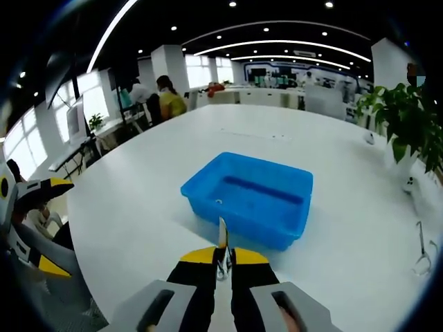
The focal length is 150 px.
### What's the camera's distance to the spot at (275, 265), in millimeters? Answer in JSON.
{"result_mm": 149}

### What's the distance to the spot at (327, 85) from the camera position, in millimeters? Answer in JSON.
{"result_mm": 3322}

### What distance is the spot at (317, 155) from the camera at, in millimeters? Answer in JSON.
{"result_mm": 340}

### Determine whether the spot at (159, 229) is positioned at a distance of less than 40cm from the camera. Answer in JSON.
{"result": true}

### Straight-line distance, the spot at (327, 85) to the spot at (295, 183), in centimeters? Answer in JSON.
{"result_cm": 555.6}

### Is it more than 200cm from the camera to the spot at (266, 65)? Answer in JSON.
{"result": true}

